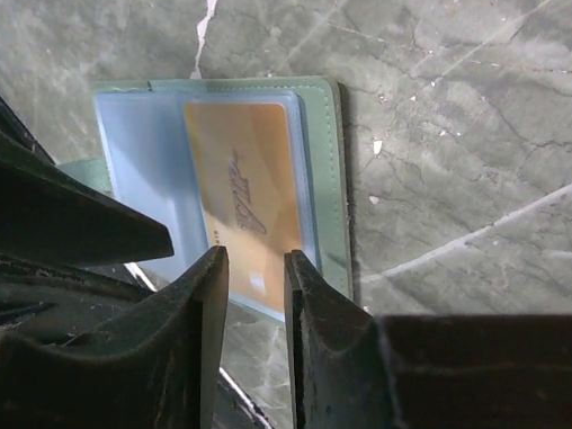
Tell me by how much the spot at pixel (x=279, y=332) is farther from the camera than the spot at pixel (x=246, y=86). (in centimeters) Roughly is fine. Answer: approx. 4 cm
Tell me by how much the spot at pixel (x=199, y=255) is farther from the camera than the spot at pixel (x=398, y=151). (in centimeters) Roughly is fine. Answer: approx. 8 cm
Tell me by how much the spot at pixel (x=159, y=180) is farther from the camera than the spot at pixel (x=305, y=59). (in centimeters) Roughly is fine. Answer: approx. 7 cm
Work out how far the spot at pixel (x=413, y=51) is from the camera's viewpoint. (in centimeters) Roughly is fine. Answer: approx. 12 cm
dist the spot at pixel (x=413, y=51) to the spot at pixel (x=199, y=255)? (in centimeters) Roughly is fine. Answer: approx. 13 cm
Compute the norm of the vector from the spot at pixel (x=246, y=86) to the spot at pixel (x=279, y=332). (in centimeters) Roughly is fine. Answer: approx. 11 cm
